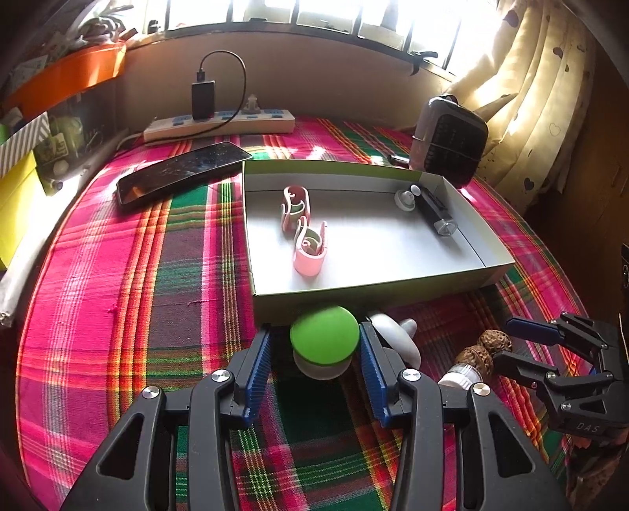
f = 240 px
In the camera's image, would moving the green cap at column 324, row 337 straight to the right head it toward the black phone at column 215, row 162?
no
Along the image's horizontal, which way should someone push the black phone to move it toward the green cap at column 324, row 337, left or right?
right
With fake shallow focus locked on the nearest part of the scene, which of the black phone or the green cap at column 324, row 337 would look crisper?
the green cap
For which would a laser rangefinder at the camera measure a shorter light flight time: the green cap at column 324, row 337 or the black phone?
the green cap
